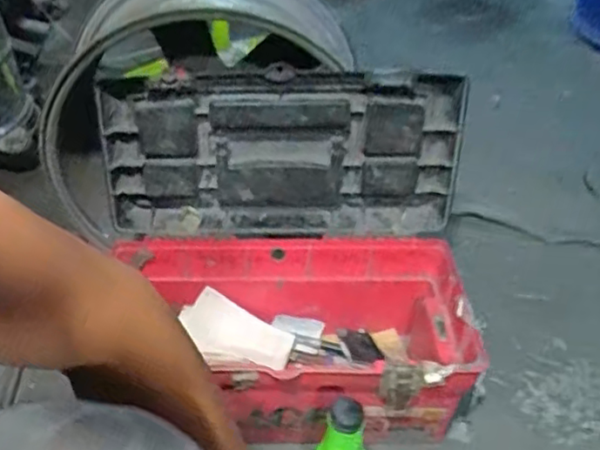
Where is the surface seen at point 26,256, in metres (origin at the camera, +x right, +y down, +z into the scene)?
(-0.124, 0.014, 0.275)

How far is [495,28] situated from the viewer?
176.6 cm

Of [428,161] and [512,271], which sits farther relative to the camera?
[512,271]

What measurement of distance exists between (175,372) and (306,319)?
0.569 meters

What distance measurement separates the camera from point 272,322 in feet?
2.869

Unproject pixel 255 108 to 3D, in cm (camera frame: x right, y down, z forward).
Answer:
(-5.3, -13.8, 74.4)

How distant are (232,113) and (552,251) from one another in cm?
62.1

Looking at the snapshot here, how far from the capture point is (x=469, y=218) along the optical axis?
1.118 meters

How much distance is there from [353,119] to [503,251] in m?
0.440

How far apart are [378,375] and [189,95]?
1.250ft

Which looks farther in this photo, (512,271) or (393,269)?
(512,271)

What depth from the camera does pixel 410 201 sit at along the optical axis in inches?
32.16

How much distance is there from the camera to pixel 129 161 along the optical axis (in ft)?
2.568

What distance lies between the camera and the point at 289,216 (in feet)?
2.745

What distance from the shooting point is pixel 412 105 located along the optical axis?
760mm

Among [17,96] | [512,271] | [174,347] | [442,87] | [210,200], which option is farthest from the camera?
[17,96]

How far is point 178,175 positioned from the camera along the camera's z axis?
2.509ft

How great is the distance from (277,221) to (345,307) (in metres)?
0.151

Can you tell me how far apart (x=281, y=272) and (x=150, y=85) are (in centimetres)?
29.0

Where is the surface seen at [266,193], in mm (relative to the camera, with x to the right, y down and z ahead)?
(-44, -41, 816)

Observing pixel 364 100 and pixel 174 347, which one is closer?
pixel 174 347

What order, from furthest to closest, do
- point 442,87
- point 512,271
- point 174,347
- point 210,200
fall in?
point 512,271, point 210,200, point 442,87, point 174,347

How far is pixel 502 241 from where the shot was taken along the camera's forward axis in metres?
1.084
